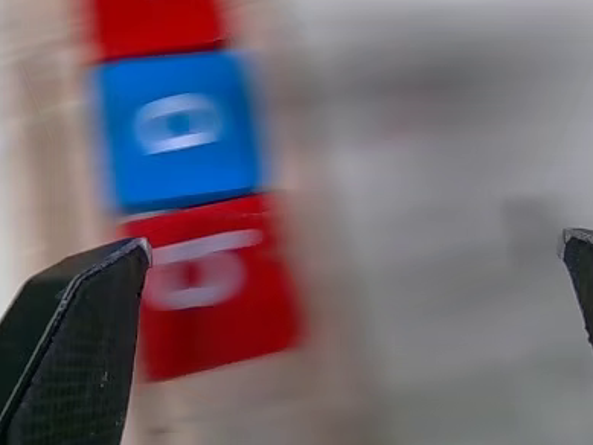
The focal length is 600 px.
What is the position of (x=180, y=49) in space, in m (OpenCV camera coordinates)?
(-0.024, -0.036, 0.126)

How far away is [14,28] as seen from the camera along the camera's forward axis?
0.139 metres

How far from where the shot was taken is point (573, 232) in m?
0.103

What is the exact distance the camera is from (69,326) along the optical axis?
0.070 metres

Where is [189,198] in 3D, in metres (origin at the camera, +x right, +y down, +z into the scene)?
(-0.021, -0.005, 0.118)

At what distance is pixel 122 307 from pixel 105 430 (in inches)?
0.68

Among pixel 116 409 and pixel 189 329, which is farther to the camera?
pixel 189 329

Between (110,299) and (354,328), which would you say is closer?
(110,299)

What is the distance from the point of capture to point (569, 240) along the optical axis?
10.2cm

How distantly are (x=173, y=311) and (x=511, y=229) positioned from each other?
79mm

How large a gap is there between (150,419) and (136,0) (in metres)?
0.087

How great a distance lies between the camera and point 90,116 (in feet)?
0.414

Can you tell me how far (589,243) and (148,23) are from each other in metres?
0.095

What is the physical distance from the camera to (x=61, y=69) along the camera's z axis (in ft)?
0.432

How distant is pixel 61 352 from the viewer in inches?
2.69

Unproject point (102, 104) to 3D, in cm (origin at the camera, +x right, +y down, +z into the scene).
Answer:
(-3.9, -2.4, 12.2)

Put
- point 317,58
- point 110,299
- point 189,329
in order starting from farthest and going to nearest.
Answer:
point 317,58 → point 189,329 → point 110,299

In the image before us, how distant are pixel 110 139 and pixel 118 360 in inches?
2.02

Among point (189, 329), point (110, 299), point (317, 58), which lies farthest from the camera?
point (317, 58)

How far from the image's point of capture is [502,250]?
137mm

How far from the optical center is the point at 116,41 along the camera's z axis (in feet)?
0.409

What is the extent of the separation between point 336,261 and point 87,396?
68mm

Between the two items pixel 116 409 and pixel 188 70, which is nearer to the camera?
pixel 116 409
